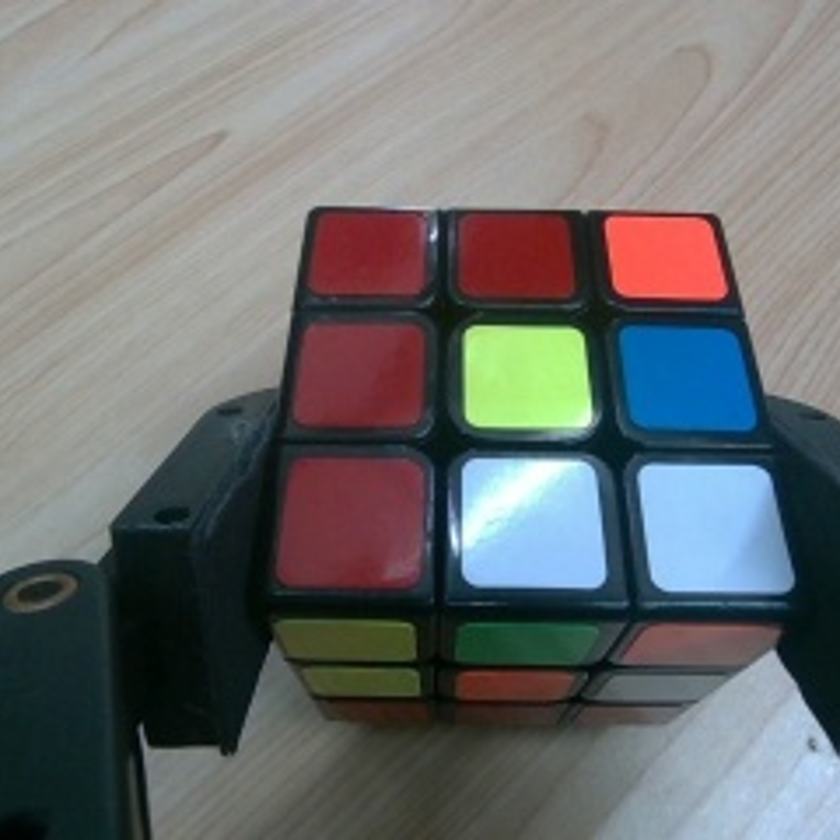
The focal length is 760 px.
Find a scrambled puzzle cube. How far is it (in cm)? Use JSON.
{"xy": [530, 575], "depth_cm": 7.7}
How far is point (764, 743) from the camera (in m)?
0.130
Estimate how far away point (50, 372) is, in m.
0.158
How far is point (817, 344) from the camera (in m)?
0.167
